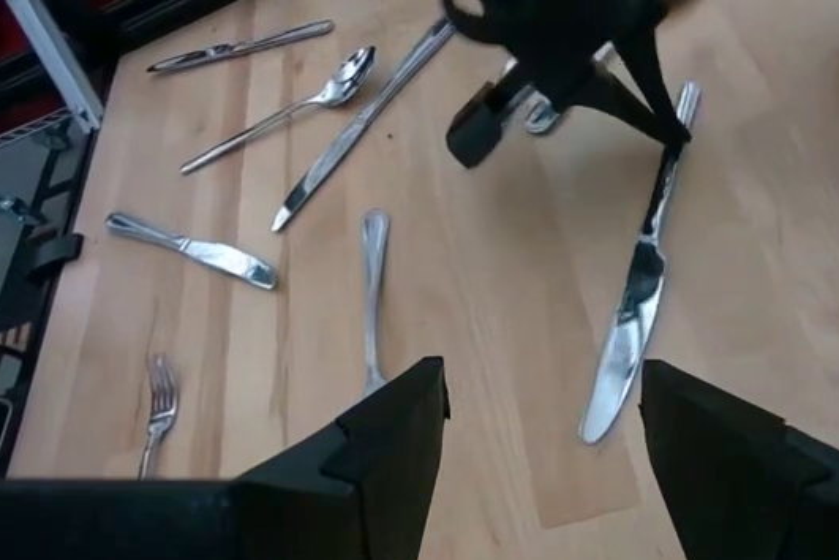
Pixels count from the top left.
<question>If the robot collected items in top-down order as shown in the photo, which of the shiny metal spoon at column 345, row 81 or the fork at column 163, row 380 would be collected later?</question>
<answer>the fork</answer>
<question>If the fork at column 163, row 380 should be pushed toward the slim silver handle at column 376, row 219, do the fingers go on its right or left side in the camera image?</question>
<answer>left</answer>
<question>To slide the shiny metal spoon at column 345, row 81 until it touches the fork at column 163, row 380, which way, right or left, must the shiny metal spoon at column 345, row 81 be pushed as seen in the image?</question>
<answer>left</answer>
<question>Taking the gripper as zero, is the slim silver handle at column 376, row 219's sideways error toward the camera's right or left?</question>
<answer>left</answer>
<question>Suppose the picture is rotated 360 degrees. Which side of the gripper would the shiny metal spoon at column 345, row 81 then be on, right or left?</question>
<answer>left</answer>
